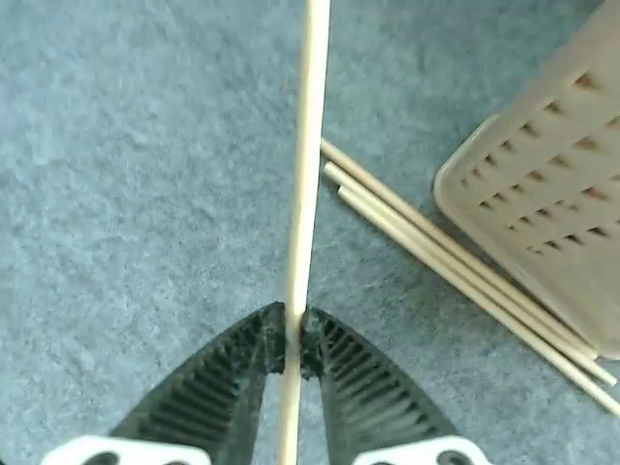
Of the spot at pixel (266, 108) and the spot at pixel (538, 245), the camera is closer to the spot at pixel (538, 245).
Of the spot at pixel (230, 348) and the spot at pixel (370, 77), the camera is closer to the spot at pixel (230, 348).
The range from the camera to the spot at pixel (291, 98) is 25.1 cm.
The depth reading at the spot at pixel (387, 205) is 24.1 cm.
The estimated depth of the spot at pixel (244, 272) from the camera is 23.4 cm.
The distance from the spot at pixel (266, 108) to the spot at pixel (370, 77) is 6.3 cm.
